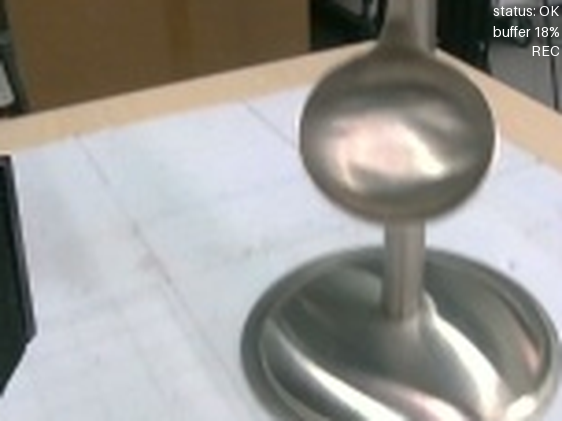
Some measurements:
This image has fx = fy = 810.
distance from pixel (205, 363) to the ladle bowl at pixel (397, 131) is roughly 15.2cm
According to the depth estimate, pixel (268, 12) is 197.1cm from the camera.
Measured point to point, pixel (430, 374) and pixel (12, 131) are 41.0cm apart.
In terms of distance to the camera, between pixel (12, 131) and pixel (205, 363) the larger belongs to pixel (12, 131).
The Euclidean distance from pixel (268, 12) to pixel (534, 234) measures 160.8cm.
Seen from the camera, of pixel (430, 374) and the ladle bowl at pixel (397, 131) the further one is pixel (430, 374).
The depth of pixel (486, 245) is 44.7cm.
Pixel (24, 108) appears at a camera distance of 203.4cm.
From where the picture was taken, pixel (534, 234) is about 45.4cm away.
